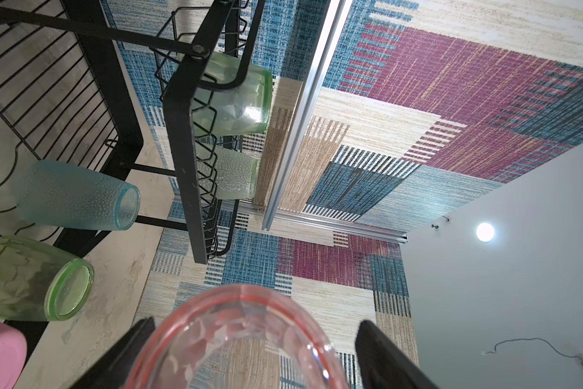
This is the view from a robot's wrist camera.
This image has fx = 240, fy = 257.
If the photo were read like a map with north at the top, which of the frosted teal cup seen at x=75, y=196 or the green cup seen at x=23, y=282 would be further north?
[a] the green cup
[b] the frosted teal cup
[b]

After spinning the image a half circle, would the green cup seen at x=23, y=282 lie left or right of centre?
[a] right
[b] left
[a]

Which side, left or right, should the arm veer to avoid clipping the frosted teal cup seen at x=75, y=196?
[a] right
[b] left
[a]

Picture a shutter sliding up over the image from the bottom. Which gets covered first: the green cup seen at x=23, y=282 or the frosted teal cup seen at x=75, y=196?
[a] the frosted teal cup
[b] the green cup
[b]

